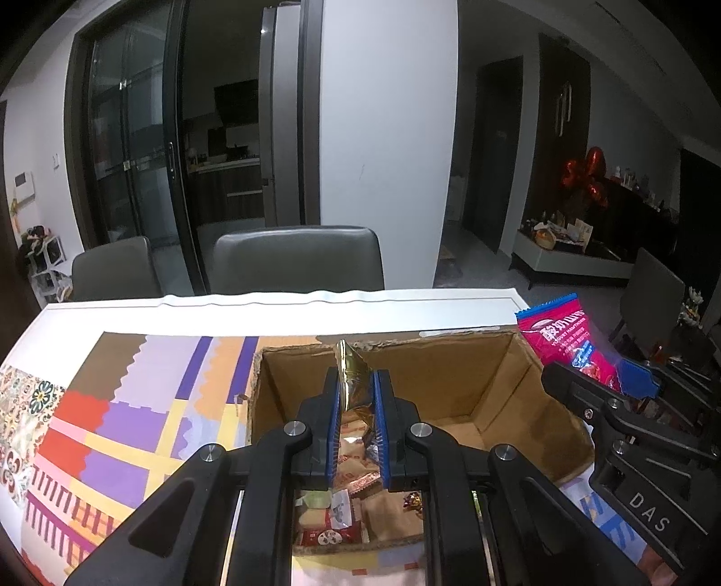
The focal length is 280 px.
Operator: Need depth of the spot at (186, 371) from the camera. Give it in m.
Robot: About 0.367 meters.
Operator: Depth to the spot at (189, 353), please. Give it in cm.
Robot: About 39.8 centimeters.
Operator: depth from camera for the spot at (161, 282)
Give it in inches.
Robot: About 56.5 inches.
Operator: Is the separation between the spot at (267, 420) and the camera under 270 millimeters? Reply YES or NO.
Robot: YES.
